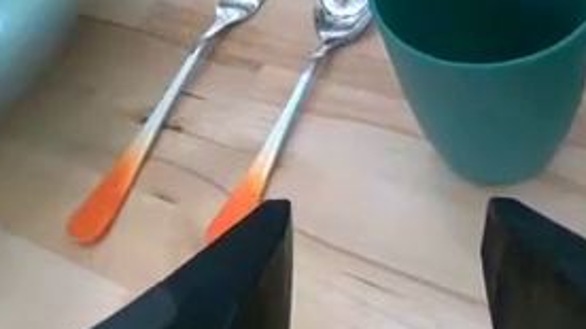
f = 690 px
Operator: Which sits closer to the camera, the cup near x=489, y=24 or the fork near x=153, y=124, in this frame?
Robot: The cup.
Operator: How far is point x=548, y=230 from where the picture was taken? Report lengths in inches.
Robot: ~4 in.
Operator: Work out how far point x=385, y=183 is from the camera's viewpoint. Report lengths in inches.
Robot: ~12 in.
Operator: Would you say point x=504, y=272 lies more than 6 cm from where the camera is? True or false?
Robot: True.
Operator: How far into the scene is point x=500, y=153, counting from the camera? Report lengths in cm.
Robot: ~26 cm.
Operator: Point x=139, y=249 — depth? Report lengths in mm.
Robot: ~326 mm.
